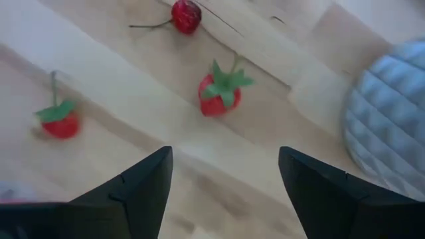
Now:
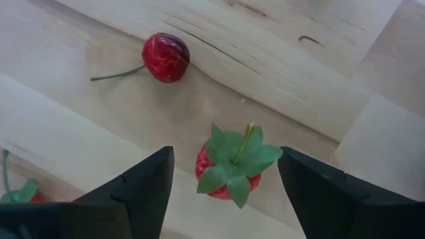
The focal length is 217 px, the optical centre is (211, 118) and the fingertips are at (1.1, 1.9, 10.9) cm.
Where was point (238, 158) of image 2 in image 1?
[228, 80]
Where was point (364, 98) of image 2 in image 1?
[308, 61]
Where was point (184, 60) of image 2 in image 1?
[198, 18]
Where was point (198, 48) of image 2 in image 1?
[206, 15]
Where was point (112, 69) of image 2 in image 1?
[144, 22]
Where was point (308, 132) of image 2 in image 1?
[272, 79]
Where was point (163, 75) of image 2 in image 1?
[184, 26]
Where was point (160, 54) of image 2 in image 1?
[185, 11]
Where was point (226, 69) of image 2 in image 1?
[223, 31]
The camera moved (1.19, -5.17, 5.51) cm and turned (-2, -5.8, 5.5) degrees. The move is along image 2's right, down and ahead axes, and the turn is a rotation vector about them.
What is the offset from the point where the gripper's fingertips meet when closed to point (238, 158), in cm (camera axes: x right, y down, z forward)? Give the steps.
Match in image 1: (228, 80)
Lens distortion: small
Corrected for the turn = (228, 80) rotated by (2, 5.8, -5.5) degrees = (246, 69)
Parallax in y = 69 - 158 = -89 px
Pixels from centre = 69 - 118 = -49 px
Depth = (focal length * move down - pixels from centre * move ahead) / parallax = (217 * (-5.17) - (-49) * 5.51) / (-89) = (-1121.89 - (-269.99)) / (-89) = -851.9 / (-89) = 9.6 cm
Right of the camera = (x - centre x) * depth / focal length = (238 - 211) * 9.6 / 217 = 1.2 cm
Down from the camera = (y - centre y) * depth / focal length = (158 - 118) * 9.6 / 217 = 1.8 cm
From the fingertips = (right, down, depth) - fingertips = (1.2, 1.8, 9.6) - (1.1, 1.9, 10.9) = (0.1, -0.1, -1.3) cm
Is that point where the fingertips would close? yes
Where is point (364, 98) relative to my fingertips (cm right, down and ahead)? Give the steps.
Match in image 1: (308, 61)
Lens distortion: small
Corrected for the turn = (308, 61) rotated by (2, 5.8, -5.5) degrees = (330, 39)
Parallax in y = 39 - 98 = -59 px
Pixels from centre = 39 - 118 = -79 px
Depth = (focal length * move down - pixels from centre * move ahead) / parallax = (217 * (-5.17) - (-79) * 5.51) / (-59) = (-1121.89 - (-435.29)) / (-59) = -686.6 / (-59) = 11.6 cm
Right of the camera = (x - centre x) * depth / focal length = (364 - 211) * 11.6 / 217 = 8.2 cm
Down from the camera = (y - centre y) * depth / focal length = (98 - 118) * 11.6 / 217 = -1.1 cm
From the fingertips = (right, down, depth) - fingertips = (8.2, -1.1, 11.6) - (1.1, 1.9, 10.9) = (7.1, -3.0, 0.7) cm
Is that point where the fingertips would close? no
